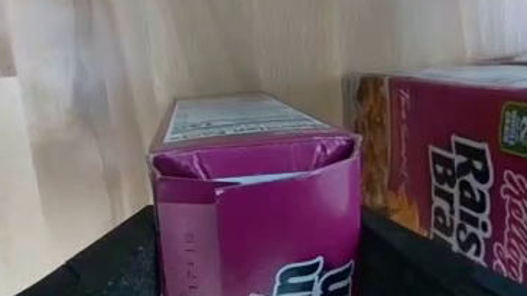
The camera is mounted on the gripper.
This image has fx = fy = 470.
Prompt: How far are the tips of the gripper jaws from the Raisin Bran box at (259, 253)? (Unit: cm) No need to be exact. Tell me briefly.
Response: 2 cm away.

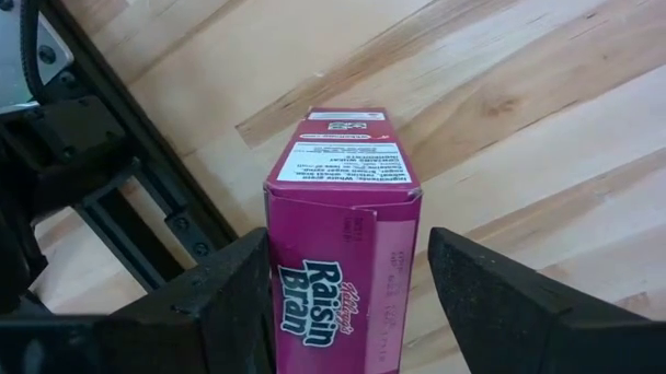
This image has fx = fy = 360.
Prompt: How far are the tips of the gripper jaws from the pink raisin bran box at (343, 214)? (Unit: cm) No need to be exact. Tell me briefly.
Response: 2 cm away.

